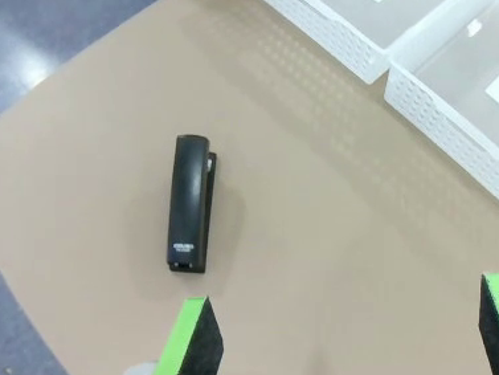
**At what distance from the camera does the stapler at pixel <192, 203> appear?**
The depth is 15.7 in.

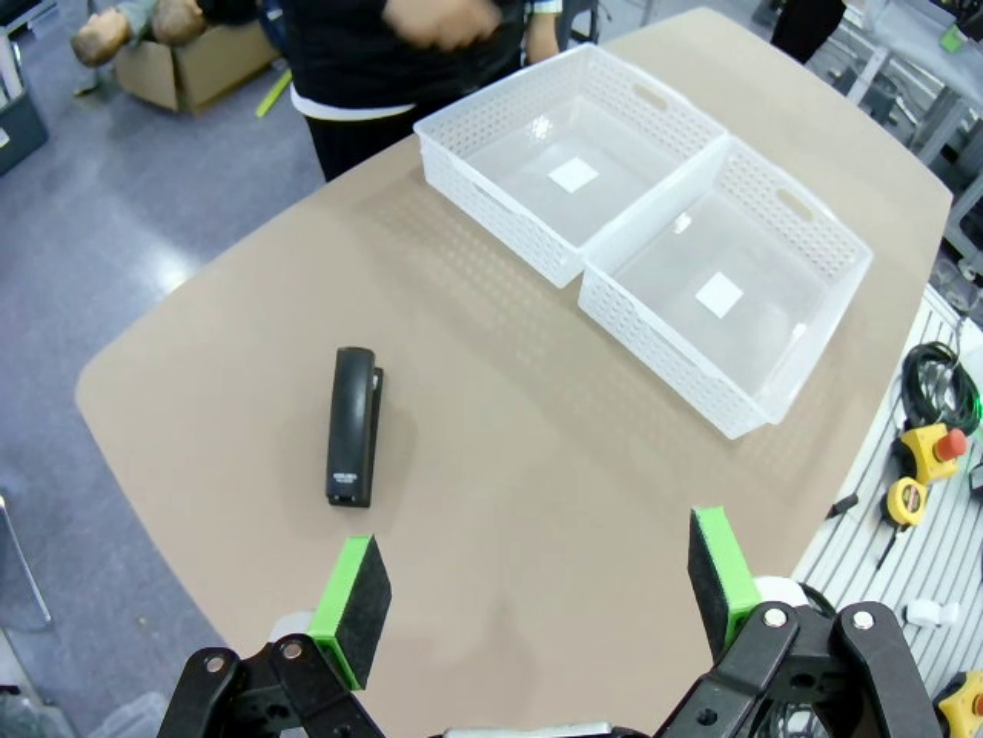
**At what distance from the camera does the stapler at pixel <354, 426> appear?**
The depth is 15.7 in.

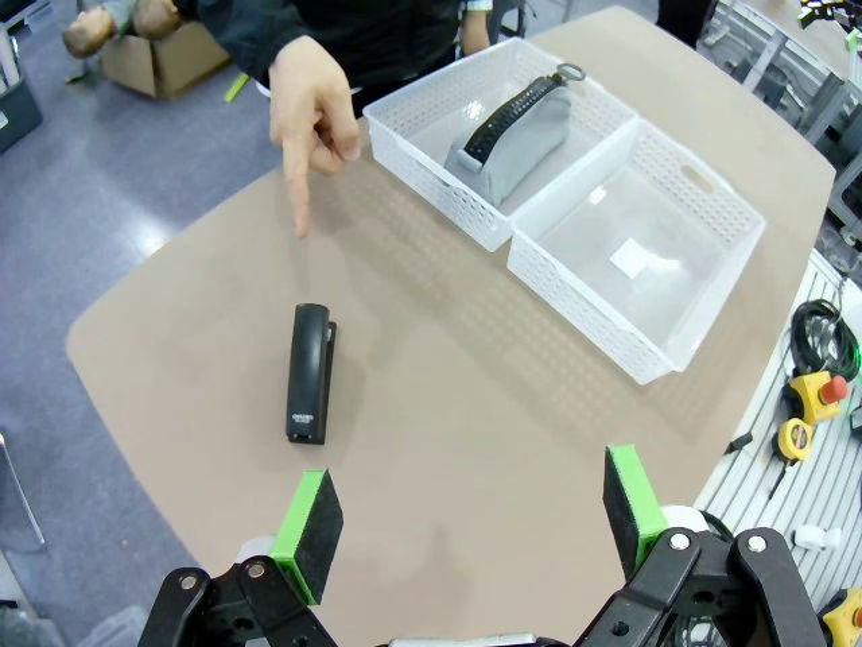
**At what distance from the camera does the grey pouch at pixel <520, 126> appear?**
The depth is 20.6 in.

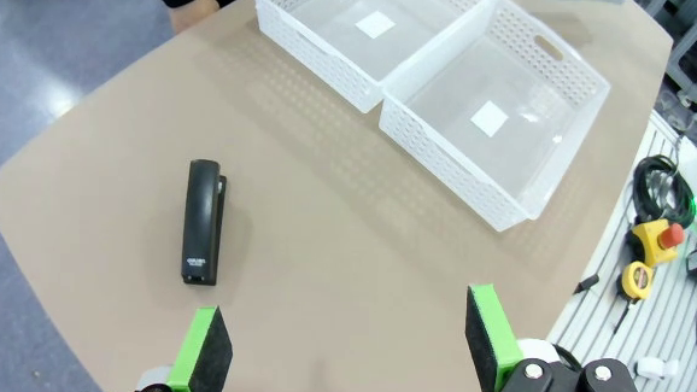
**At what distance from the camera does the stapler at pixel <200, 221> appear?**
The depth is 15.7 in.

